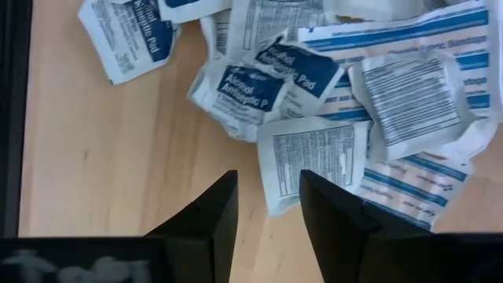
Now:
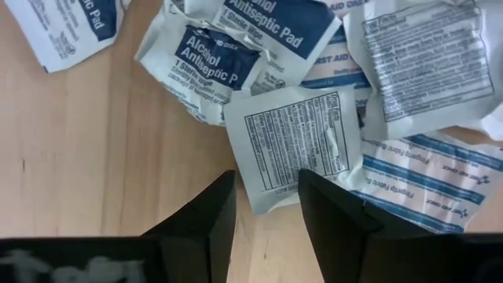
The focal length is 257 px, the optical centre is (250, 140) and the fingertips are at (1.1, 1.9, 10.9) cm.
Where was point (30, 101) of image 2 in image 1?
[94, 104]
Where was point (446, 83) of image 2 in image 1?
[427, 116]
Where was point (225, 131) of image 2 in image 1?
[255, 146]
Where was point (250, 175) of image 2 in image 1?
[270, 184]
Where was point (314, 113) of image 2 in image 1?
[332, 140]
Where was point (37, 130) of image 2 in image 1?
[97, 128]
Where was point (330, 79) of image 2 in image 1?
[336, 114]
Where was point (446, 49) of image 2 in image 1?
[424, 92]
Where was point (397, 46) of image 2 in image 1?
[388, 90]
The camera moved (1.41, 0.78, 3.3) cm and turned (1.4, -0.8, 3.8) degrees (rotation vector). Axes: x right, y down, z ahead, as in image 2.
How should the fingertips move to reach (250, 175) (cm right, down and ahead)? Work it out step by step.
Match in image 1: (270, 184)
Lens distortion: small
Without the rotation = (270, 184) rotated by (-1.4, 0.8, -3.8) degrees = (277, 189)
Disparity in x = 277 − 250 = 27 px
Pixels from centre = 277 − 250 = 27 px
Depth = (focal length × move right − pixels from centre × move ahead) ÷ disparity = (257 × 1.41 − 27 × 3.3) ÷ 27 = (362.37 − 89.1) ÷ 27 = 273.27 ÷ 27 = 10.1 cm
Right of the camera = (x − centre x) × depth ÷ focal length = (250 − 250) × 10.1 ÷ 257 = 0.0 cm
Down from the camera = (y − centre y) × depth ÷ focal length = (175 − 140) × 10.1 ÷ 257 = 1.4 cm
Offset = (right, down, depth) − fingertips = (0.0, 1.4, 10.1) − (1.1, 1.9, 10.9) = (-1.1, -0.5, -0.8) cm
Between the fingers? yes
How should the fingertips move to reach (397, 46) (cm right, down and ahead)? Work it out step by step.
Match in image 1: (388, 90)
Lens distortion: small
Without the rotation = (388, 90) rotated by (-1.4, 0.8, -3.8) degrees = (389, 87)
Disparity in y = 87 − 46 = 41 px
Pixels from centre = 87 − 140 = -53 px
Depth = (focal length × move down − pixels from centre × move ahead) ÷ disparity = (257 × 0.78 − (-53) × 3.3) ÷ 41 = (200.46 − (-174.9)) ÷ 41 = 375.36 ÷ 41 = 9.2 cm
Right of the camera = (x − centre x) × depth ÷ focal length = (397 − 250) × 9.2 ÷ 257 = 5.3 cm
Down from the camera = (y − centre y) × depth ÷ focal length = (46 − 140) × 9.2 ÷ 257 = -3.4 cm
Offset = (right, down, depth) − fingertips = (5.3, -3.4, 9.2) − (1.1, 1.9, 10.9) = (4.2, -5.3, -1.7) cm
Between the fingers? no
